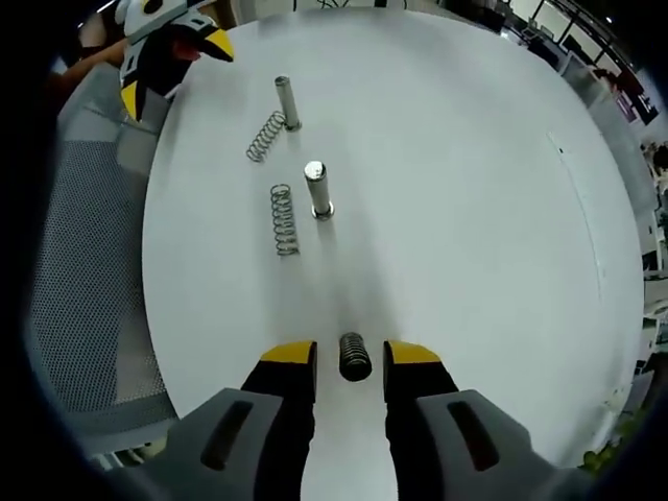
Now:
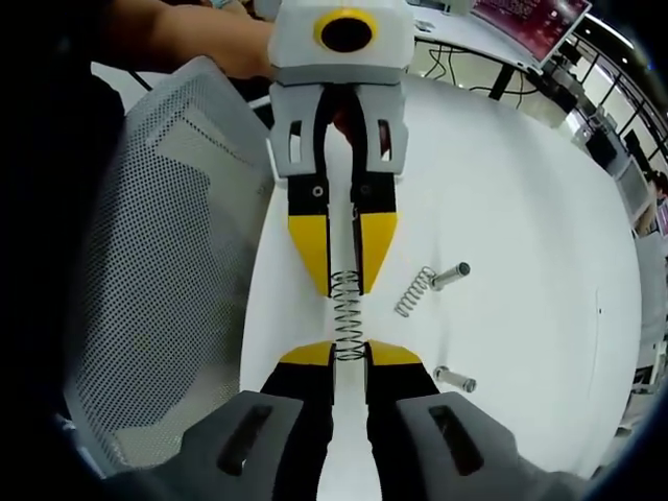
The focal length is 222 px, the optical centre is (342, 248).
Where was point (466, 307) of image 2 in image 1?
[333, 138]
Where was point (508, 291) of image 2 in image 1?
[392, 117]
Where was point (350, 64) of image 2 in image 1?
moved
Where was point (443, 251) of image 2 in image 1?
[296, 105]
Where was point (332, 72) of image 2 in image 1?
[151, 25]
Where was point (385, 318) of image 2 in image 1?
[242, 173]
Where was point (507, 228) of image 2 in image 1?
[377, 75]
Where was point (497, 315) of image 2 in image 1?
[383, 139]
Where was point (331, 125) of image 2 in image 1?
[203, 74]
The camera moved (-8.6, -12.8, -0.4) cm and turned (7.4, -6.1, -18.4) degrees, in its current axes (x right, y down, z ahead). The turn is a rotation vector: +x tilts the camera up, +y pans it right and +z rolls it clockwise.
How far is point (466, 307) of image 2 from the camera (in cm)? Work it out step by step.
Same point in image 1: (333, 138)
Lens distortion: too large to triangulate
Depth ≈ 19.4 cm
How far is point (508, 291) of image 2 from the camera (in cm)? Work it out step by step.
Same point in image 1: (392, 117)
Lens distortion: too large to triangulate
Depth ≈ 19.8 cm
